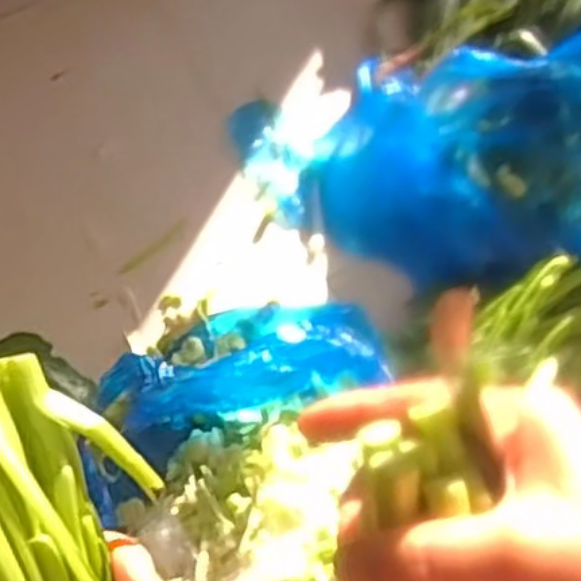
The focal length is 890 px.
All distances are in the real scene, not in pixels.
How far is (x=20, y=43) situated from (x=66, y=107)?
13.3cm

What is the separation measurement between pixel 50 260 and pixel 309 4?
47.4 centimetres

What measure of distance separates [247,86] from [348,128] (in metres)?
0.15

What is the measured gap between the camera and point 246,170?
3.471ft

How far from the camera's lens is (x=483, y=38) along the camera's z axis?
982 millimetres

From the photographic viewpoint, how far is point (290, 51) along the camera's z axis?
112.0cm

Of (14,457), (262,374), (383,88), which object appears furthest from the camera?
(383,88)

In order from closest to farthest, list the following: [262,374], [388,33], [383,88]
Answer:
1. [262,374]
2. [383,88]
3. [388,33]

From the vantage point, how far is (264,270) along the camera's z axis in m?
1.01

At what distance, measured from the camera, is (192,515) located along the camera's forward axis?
83.9cm

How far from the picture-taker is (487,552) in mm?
266

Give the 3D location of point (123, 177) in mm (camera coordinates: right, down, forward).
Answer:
(-199, -136, 1069)

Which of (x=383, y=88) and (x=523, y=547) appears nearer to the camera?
(x=523, y=547)

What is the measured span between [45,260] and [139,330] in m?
0.14

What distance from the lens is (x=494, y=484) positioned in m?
0.29

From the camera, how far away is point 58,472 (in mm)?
339

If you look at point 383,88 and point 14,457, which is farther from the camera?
point 383,88

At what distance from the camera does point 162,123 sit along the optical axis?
1.10 m

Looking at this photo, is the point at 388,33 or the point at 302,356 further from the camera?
the point at 388,33

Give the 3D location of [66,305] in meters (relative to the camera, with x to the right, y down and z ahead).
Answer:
(-0.245, 0.015, 1.003)

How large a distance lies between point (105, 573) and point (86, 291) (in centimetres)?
69.4

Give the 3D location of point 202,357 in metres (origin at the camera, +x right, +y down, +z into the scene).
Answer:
(-0.090, 0.069, 0.941)

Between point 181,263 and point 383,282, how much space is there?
237mm
